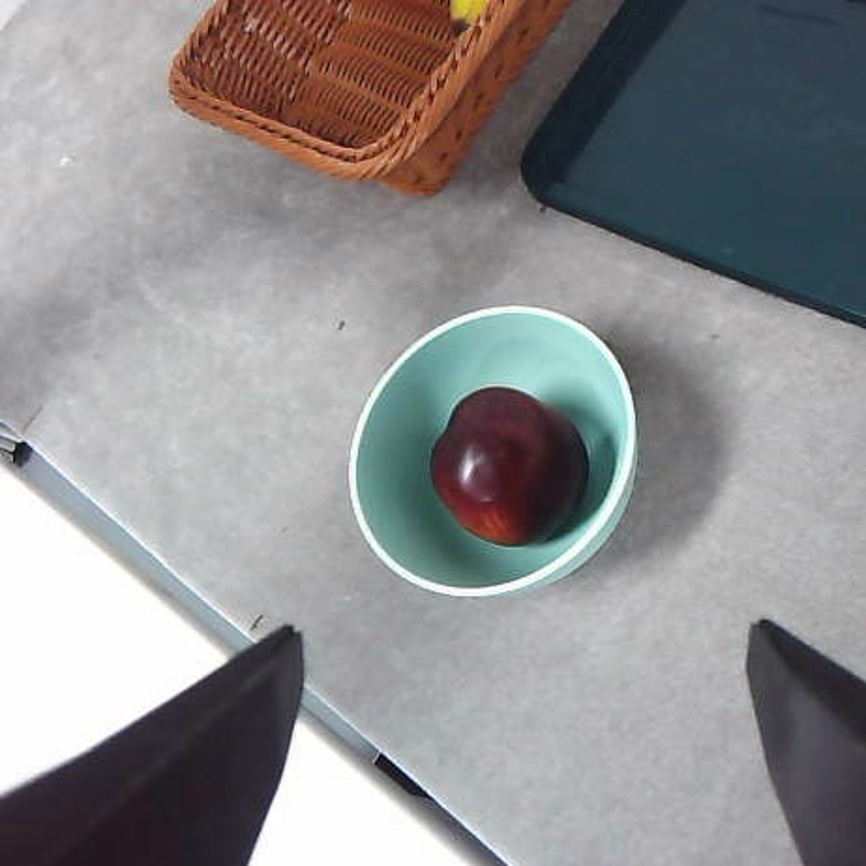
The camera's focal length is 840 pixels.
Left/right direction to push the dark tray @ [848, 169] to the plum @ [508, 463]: left.
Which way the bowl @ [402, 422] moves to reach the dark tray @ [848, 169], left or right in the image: right.
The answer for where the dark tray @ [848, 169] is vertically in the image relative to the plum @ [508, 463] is up.
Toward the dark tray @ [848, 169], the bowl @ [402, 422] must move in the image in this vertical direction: up.
